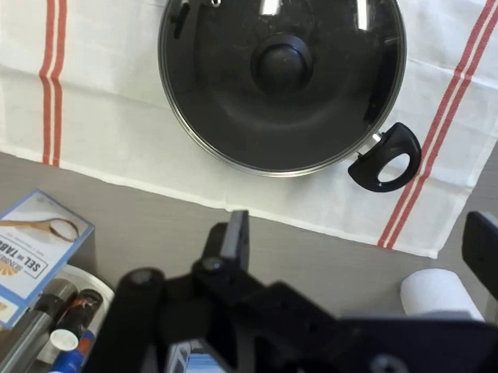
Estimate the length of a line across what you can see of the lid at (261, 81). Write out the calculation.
Real span ≈ 24.7 cm
Edges: (163, 81), (400, 81)
Apparent span = 400 - 163 = 237 px
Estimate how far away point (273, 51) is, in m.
0.34
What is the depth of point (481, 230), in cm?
14.8
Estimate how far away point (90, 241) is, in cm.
60.6
